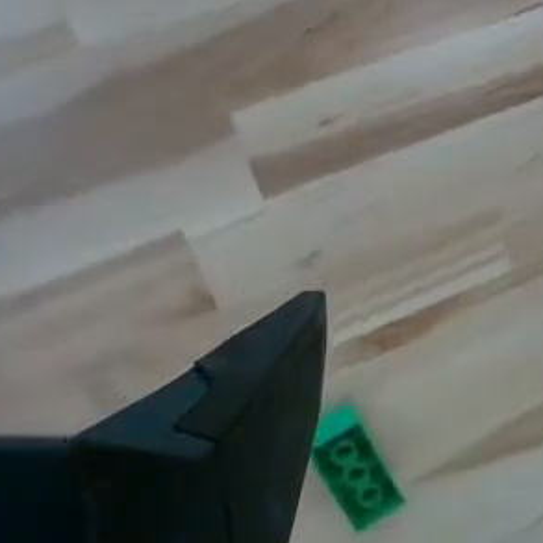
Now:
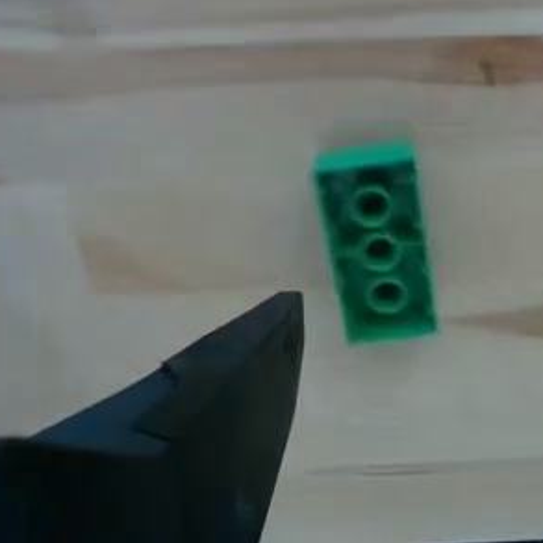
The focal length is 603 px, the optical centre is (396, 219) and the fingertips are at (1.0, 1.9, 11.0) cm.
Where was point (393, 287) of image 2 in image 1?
[371, 489]
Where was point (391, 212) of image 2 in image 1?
[355, 450]
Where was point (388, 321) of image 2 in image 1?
[374, 510]
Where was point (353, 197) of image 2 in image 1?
[333, 451]
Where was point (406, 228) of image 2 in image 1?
[366, 453]
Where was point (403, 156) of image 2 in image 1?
[353, 421]
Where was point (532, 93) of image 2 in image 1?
[412, 346]
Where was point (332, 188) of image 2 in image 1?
[317, 451]
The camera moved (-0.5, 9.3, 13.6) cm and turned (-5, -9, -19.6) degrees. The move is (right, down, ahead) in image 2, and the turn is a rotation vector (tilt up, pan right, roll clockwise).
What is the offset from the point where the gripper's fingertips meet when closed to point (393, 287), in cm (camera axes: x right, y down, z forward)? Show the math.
Same point in image 1: (371, 489)
Lens distortion: small
Corrected for the turn = (371, 489) rotated by (5, 9, 19.6) degrees = (386, 421)
Parallax in y = 421 - 287 = 134 px
Pixels from centre = 421 - 219 = 202 px
Depth = (focal length × move down - pixels from centre × move ahead) / parallax = (603 × 9.3 - 202 × 13.6) / 134 = (5607.9 - 2747.2) / 134 = 2860.7 / 134 = 21.3 cm
Right of the camera = (x - centre x) × depth / focal length = (393 - 396) × 21.3 / 603 = -0.1 cm
Down from the camera = (y - centre y) × depth / focal length = (287 - 219) × 21.3 / 603 = 2.4 cm
Offset = (right, down, depth) - fingertips = (-0.1, 2.4, 21.3) - (1.0, 1.9, 11.0) = (-1.1, 0.5, 10.3) cm
Would closing now pinch that exact spot? no
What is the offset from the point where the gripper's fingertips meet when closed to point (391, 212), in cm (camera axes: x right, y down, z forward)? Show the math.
Same point in image 1: (355, 450)
Lens distortion: small
Corrected for the turn = (355, 450) rotated by (5, 9, 19.6) degrees = (384, 381)
Parallax in y = 381 - 212 = 169 px
Pixels from centre = 381 - 219 = 162 px
Depth = (focal length × move down - pixels from centre × move ahead) / parallax = (603 × 9.3 - 162 × 13.6) / 169 = (5607.9 - 2203.2) / 169 = 3404.7 / 169 = 20.1 cm
Right of the camera = (x - centre x) × depth / focal length = (391 - 396) × 20.1 / 603 = -0.2 cm
Down from the camera = (y - centre y) × depth / focal length = (212 - 219) × 20.1 / 603 = -0.2 cm
Offset = (right, down, depth) - fingertips = (-0.2, -0.2, 20.1) - (1.0, 1.9, 11.0) = (-1.2, -2.1, 9.1) cm
Would closing now pinch that exact spot? no
